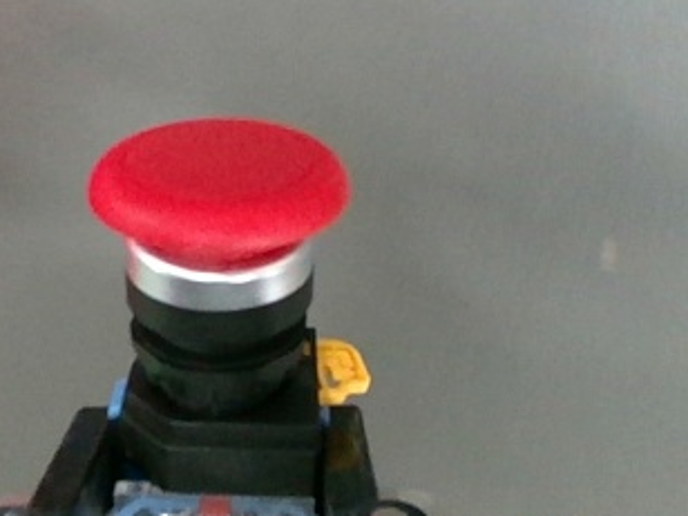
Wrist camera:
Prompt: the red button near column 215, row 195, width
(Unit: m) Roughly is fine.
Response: about 0.04 metres

